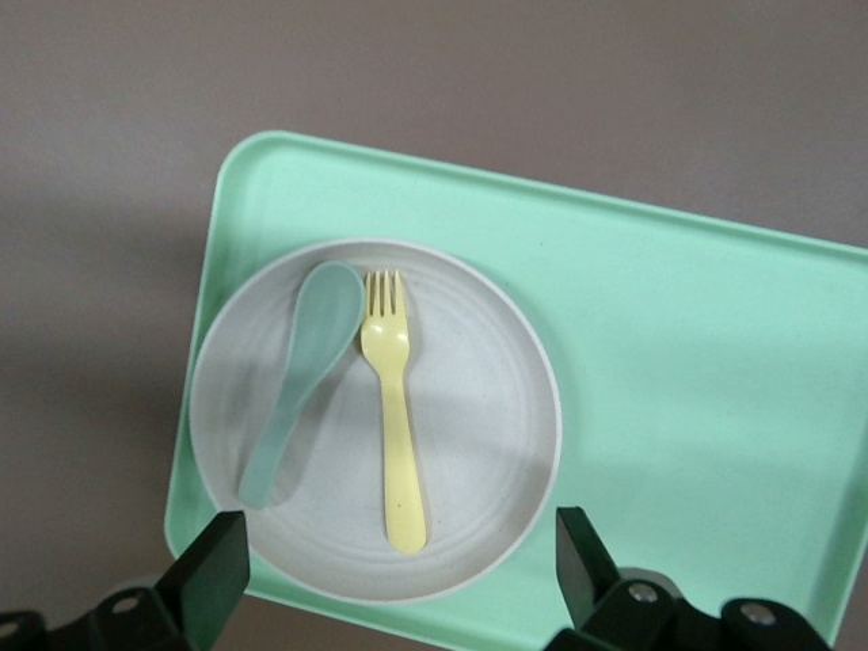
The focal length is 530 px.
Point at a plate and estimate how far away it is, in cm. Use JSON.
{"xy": [483, 403], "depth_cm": 29.6}
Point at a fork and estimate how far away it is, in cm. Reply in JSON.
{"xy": [384, 328], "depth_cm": 28.4}
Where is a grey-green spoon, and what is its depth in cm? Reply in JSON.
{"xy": [330, 305], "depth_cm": 28.4}
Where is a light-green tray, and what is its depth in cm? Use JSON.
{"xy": [707, 339], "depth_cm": 28.1}
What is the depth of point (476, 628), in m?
0.31
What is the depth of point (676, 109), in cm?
27.3
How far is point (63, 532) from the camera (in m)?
0.33
